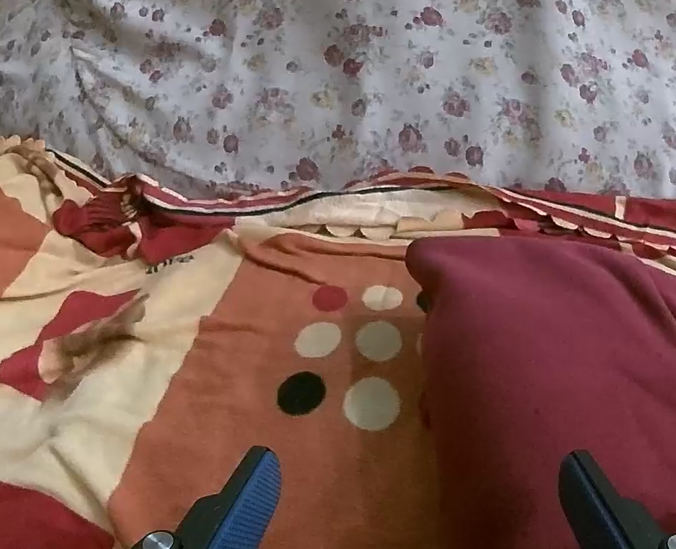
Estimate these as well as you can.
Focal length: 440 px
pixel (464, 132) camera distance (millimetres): 428
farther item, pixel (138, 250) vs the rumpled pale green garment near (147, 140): not in view
